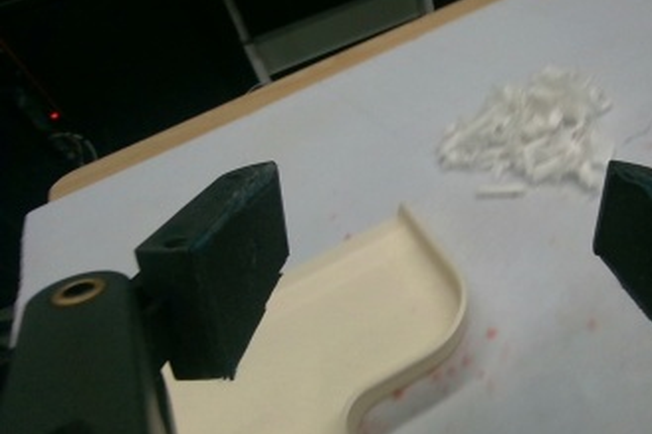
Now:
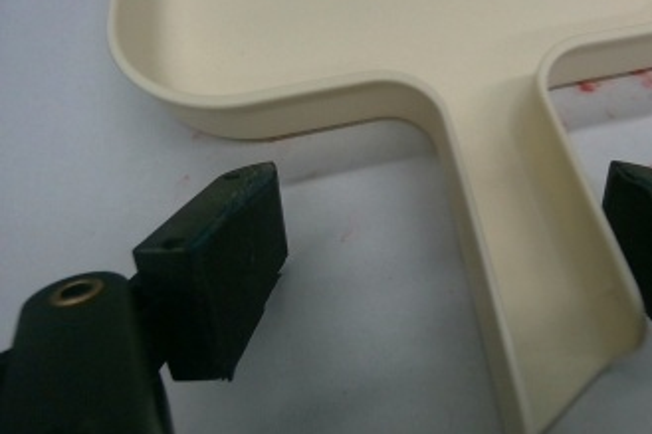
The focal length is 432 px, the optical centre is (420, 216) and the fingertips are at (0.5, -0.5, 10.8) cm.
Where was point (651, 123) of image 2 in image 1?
[440, 408]
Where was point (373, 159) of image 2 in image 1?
out of view
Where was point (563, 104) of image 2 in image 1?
[382, 414]
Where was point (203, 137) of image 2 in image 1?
out of view
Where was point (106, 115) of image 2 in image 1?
out of view
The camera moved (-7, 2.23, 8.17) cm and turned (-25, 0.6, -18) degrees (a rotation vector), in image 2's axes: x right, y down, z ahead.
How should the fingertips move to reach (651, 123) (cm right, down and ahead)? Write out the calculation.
In image 1: (440, 408)
Lens distortion: small
With the camera's turn undone = (440, 408) rotated by (25, -0.6, 18) degrees = (407, 207)
Shift in x = 407 − 651 = -244 px
Pixels from centre = 407 − 420 = -13 px
Depth = (focal length × move right − pixels from centre × move ahead) / shift = (432 × (-7) − (-13) × 8.17) / (-244) = (-3024 − (-106.21)) / (-244) = -2917.79 / (-244) = 12.0 cm
Right of the camera = (x − centre x) × depth / focal length = (651 − 420) × 12.0 / 432 = 6.4 cm
Down from the camera = (y − centre y) × depth / focal length = (123 − 216) × 12.0 / 432 = -2.6 cm
From the fingertips = (right, down, depth) − fingertips = (6.4, -2.6, 12.0) − (0.5, -0.5, 10.8) = (5.9, -2.1, 1.2) cm
Would the fingertips close on that exact spot? no
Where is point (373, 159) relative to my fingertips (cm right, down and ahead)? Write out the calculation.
In image 1: out of view, so can't triangulate
Estimated depth ≈ 11.6 cm
Right of the camera = (x − centre x) × depth / focal length = (373 − 420) × 11.6 / 432 = -1.3 cm
Down from the camera = (y − centre y) × depth / focal length = (159 − 216) × 11.6 / 432 = -1.5 cm
From the fingertips = (right, down, depth) − fingertips = (-1.3, -1.5, 11.6) − (0.5, -0.5, 10.8) = (-1.8, -1.0, 0.8) cm
Would the fingertips close on that exact spot? maybe
